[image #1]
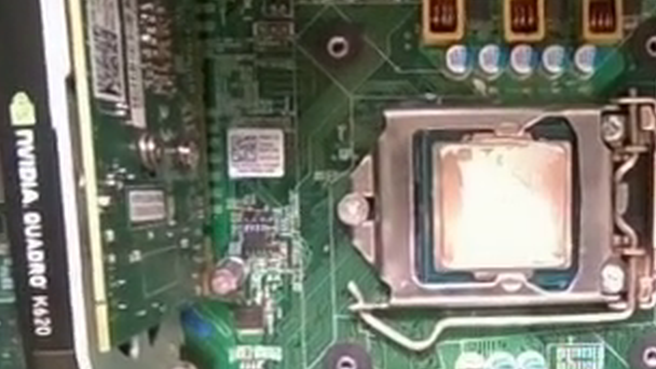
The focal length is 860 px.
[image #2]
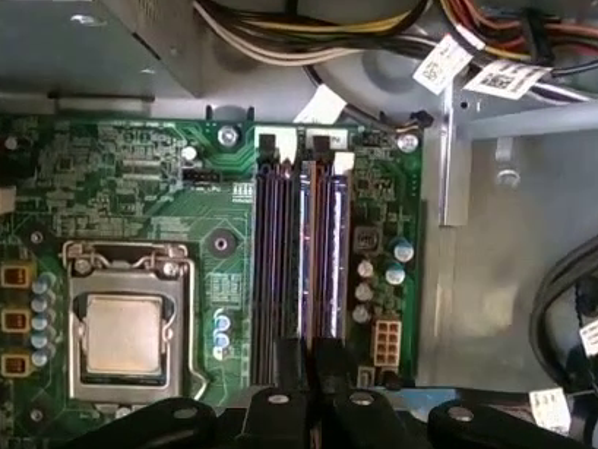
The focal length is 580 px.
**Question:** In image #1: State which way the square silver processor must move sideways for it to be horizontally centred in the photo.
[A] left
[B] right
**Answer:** A

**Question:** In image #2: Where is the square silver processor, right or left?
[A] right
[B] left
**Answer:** B

